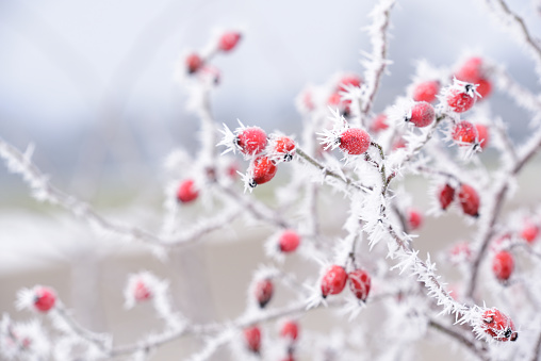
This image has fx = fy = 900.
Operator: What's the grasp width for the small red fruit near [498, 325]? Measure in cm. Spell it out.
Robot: One centimetre.
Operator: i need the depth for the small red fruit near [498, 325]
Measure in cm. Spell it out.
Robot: Thirty-four centimetres.
